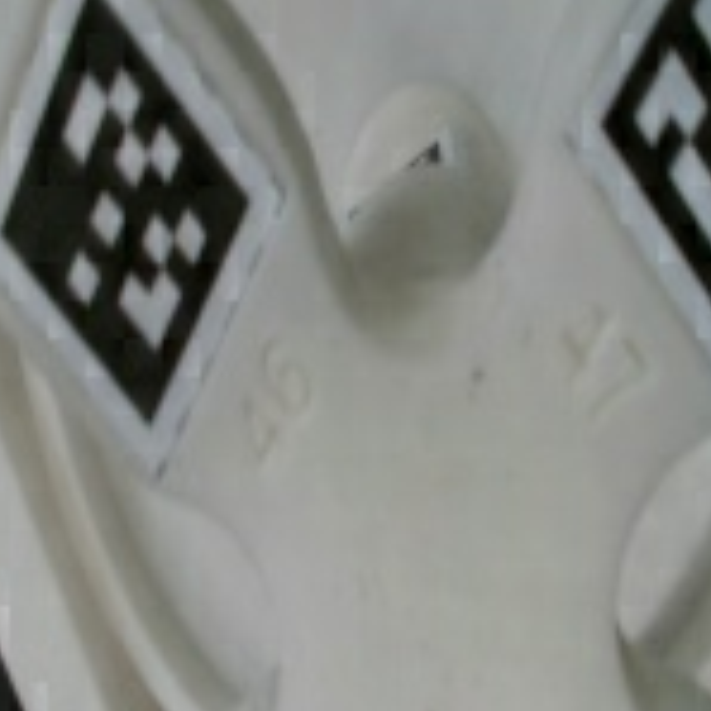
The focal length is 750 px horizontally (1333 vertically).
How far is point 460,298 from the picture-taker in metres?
0.083

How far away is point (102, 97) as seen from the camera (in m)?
0.080

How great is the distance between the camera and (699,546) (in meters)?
0.202

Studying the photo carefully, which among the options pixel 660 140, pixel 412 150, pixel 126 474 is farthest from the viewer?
pixel 126 474

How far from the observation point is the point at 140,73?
7.9cm

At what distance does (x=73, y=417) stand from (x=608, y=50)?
162 millimetres

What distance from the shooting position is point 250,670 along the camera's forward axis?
220mm

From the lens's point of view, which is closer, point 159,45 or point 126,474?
point 159,45

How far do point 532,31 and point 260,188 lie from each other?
0.118m

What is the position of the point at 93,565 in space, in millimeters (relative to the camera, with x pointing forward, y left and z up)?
(205, 71, -32)

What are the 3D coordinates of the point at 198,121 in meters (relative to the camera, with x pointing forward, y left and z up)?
(0.079, 0.016, 0.014)

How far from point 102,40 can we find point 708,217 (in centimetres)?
6.3

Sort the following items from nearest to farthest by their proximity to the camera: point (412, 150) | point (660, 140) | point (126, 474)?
point (660, 140)
point (412, 150)
point (126, 474)

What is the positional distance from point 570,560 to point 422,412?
0.065ft

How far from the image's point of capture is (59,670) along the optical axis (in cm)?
19.8

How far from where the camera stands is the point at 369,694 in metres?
0.091

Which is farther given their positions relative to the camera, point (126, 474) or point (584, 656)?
point (126, 474)

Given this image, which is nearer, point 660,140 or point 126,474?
point 660,140

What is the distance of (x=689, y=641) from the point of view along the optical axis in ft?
0.657

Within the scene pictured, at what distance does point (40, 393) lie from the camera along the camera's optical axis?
19.5 cm

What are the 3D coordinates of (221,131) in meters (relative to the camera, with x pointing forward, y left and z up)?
(0.079, 0.014, 0.013)

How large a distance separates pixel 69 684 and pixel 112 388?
13.1 centimetres
